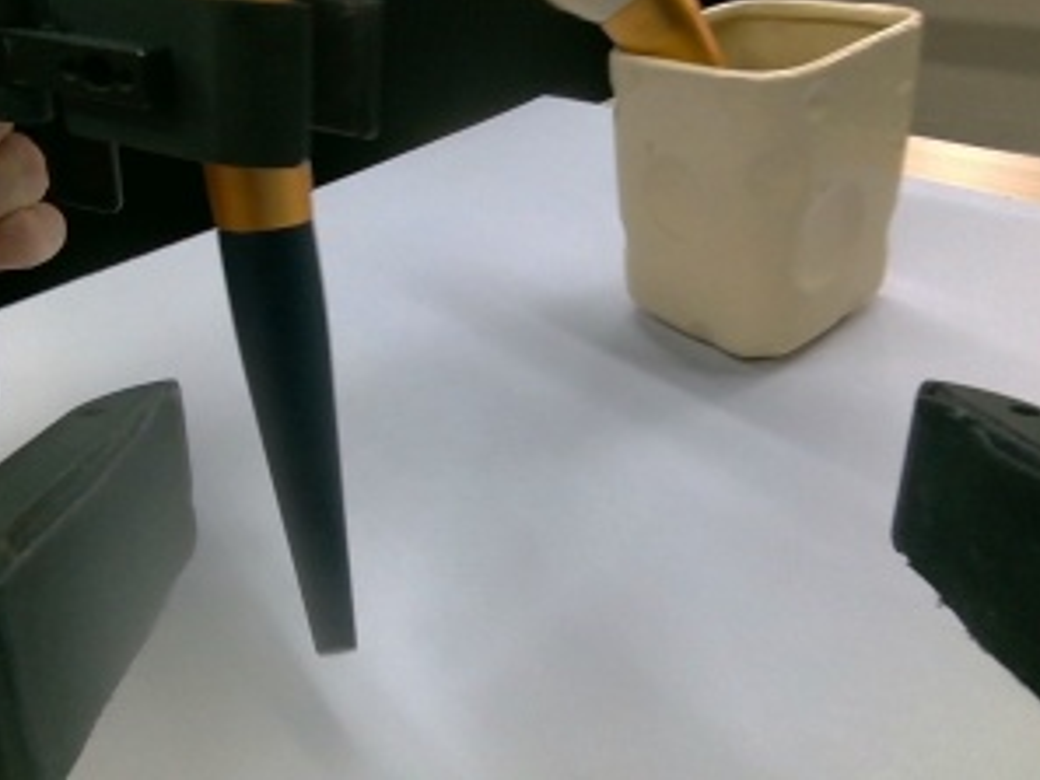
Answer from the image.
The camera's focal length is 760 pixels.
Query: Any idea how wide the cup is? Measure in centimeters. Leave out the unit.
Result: 9.4
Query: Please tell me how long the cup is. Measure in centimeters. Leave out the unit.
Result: 13.6
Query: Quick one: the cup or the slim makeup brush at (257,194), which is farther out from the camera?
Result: cup
